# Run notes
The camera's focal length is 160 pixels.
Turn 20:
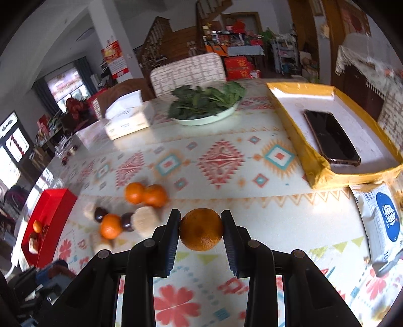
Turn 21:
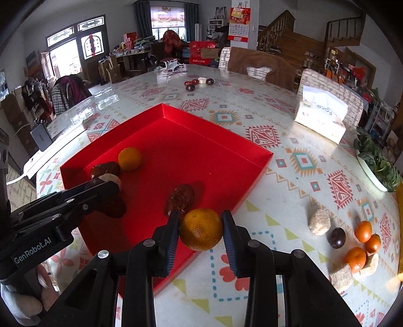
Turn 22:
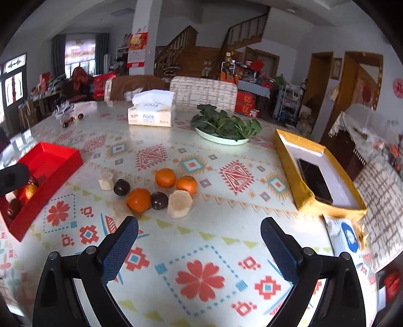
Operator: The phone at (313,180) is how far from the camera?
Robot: 29.8 cm
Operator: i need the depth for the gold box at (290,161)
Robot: 30.3 cm
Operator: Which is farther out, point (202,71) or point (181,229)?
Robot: point (202,71)
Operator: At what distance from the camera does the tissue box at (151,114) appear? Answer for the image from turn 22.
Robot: 41.1 cm
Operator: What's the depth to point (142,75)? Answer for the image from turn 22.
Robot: 78.5 cm
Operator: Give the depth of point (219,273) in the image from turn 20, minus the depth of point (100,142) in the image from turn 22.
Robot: -21.5 cm
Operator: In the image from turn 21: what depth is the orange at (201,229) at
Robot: 9.7 cm
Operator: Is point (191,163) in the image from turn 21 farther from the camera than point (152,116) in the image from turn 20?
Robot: no
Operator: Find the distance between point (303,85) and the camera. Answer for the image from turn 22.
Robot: 259.9 cm
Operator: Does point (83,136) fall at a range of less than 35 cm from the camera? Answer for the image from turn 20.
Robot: no
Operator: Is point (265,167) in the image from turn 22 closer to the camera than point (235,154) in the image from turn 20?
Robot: no
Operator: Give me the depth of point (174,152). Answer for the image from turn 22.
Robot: 34.0 cm
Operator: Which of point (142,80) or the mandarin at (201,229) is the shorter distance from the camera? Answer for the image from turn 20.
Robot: the mandarin at (201,229)
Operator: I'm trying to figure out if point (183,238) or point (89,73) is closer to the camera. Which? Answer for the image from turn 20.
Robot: point (183,238)
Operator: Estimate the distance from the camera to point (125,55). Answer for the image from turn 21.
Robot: 279.1 cm
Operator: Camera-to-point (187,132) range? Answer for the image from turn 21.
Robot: 26.4 cm
